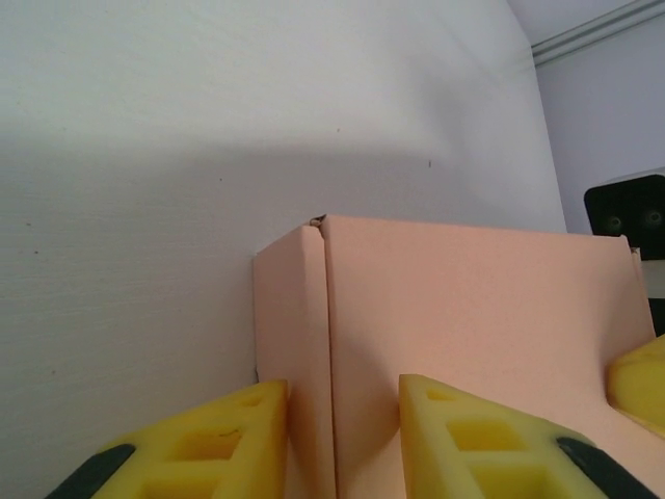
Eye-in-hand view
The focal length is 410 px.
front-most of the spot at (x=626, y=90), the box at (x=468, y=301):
the box at (x=468, y=301)
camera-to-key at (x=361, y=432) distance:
not visible
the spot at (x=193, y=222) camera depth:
11.4 cm
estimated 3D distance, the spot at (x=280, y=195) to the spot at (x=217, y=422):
8.7 cm
